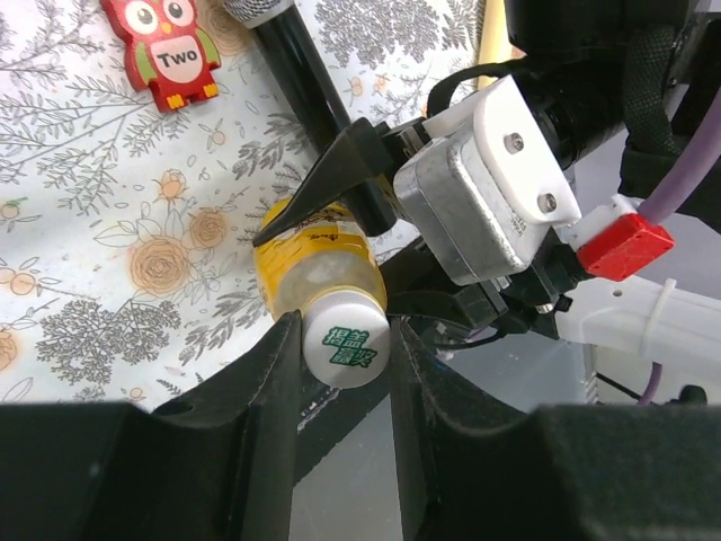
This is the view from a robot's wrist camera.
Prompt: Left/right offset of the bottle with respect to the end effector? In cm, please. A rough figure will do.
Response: 1 centimetre left

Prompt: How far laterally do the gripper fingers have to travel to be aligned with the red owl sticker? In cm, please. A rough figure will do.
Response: 11 centimetres left

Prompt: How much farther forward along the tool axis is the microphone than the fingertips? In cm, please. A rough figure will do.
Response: 22 centimetres

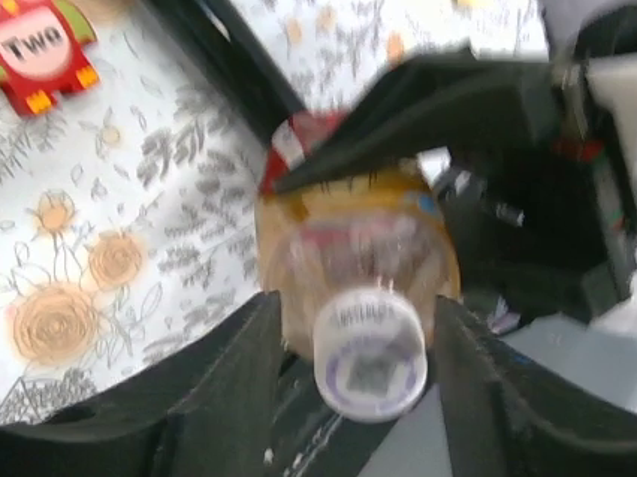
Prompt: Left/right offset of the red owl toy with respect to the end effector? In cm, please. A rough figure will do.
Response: 14 centimetres left

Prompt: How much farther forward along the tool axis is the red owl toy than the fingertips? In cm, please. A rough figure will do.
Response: 14 centimetres

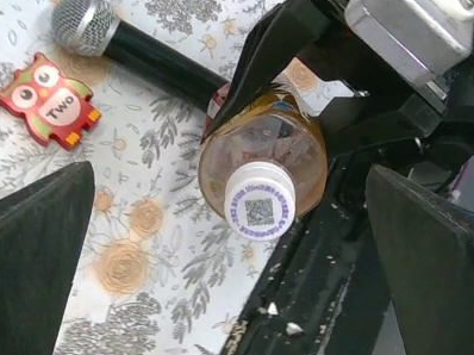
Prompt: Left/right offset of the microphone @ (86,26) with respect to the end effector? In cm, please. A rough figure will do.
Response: 11 centimetres left

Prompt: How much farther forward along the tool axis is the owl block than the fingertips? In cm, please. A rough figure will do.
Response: 16 centimetres

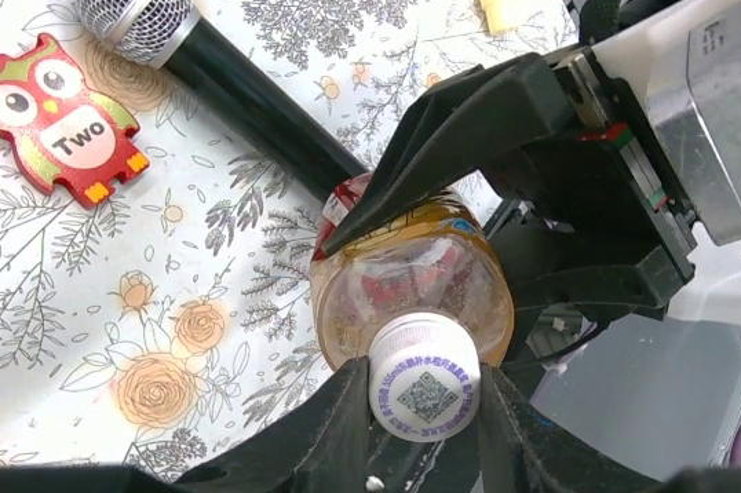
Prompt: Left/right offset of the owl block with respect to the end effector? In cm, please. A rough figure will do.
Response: 17 centimetres left

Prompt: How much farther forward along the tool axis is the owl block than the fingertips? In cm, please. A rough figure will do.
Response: 14 centimetres

